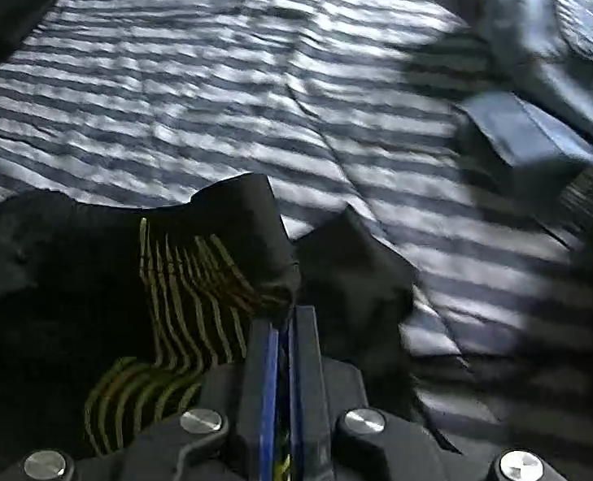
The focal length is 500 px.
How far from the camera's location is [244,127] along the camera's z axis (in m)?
0.326

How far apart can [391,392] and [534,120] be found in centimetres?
16.5

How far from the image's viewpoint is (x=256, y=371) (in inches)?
3.65

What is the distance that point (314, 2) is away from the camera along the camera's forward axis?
15.28 inches

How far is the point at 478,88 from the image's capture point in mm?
305

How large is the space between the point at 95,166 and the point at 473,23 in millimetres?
280

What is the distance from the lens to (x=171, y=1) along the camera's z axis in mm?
433

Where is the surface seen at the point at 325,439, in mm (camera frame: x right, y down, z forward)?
(5, 31, 76)

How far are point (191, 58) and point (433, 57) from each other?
18.5 cm

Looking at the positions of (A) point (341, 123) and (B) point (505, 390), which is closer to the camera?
(B) point (505, 390)

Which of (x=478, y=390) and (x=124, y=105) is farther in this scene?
(x=124, y=105)

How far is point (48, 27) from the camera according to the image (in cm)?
46.3

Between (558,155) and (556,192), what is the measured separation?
20mm

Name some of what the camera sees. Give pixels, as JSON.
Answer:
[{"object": "yellow-striped panel", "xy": [165, 311]}]

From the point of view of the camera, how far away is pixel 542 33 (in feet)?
0.892

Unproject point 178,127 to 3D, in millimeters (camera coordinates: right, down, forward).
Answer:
(-81, -77, 339)

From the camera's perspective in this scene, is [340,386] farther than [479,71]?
No

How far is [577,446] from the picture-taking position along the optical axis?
0.596ft
